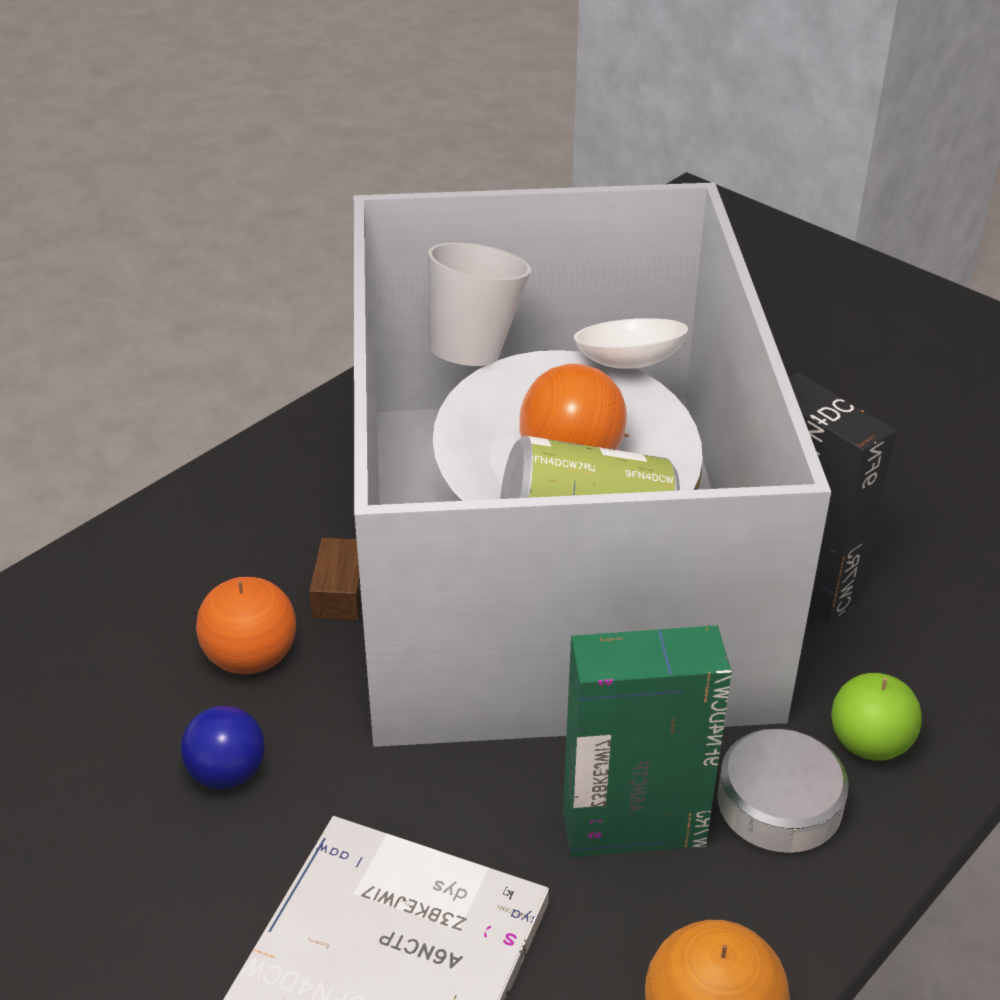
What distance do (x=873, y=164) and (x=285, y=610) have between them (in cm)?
152.9

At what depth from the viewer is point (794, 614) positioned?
1.020 m

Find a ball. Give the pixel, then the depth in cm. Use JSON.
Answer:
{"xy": [222, 747], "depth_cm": 101.1}

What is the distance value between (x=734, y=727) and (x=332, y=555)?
1.110ft

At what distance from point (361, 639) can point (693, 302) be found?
1.397 ft

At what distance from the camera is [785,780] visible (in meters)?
1.009

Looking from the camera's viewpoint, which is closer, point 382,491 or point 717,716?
point 717,716

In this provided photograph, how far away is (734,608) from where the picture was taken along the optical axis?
3.320ft

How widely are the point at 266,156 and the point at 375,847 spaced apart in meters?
2.526

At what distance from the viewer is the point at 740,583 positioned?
997 millimetres

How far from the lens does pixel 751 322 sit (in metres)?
1.110

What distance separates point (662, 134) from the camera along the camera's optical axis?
8.373 feet

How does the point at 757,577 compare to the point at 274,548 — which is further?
the point at 274,548

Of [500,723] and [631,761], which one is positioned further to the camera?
[500,723]

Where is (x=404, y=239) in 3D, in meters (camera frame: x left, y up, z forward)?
(0.080, 0.218, 1.257)

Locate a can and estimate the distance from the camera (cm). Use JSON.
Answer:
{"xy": [782, 790], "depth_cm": 100.2}

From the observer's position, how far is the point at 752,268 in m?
1.564

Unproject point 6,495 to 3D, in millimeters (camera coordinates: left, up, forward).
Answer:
(790, 7, 2411)

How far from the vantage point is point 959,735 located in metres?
1.085
